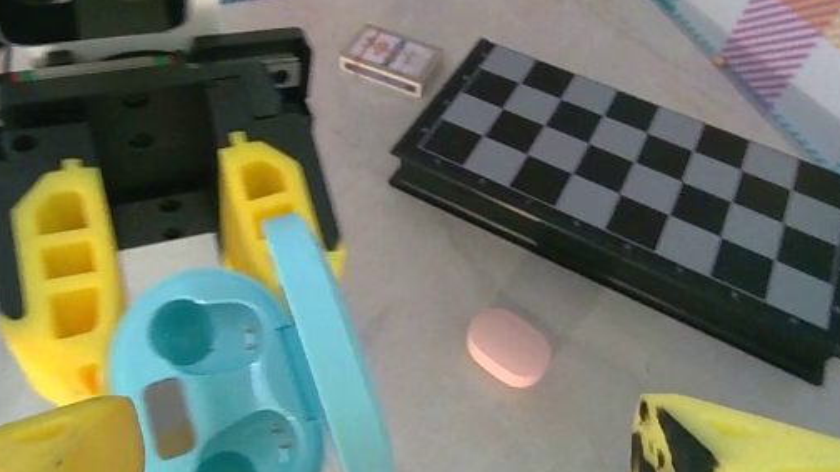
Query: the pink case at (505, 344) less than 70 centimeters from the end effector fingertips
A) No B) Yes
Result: B
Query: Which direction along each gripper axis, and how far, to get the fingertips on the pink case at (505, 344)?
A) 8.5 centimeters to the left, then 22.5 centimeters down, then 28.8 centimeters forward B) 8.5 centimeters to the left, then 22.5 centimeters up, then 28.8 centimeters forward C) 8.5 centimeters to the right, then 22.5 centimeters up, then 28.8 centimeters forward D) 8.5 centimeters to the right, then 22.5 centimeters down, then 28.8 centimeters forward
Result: D
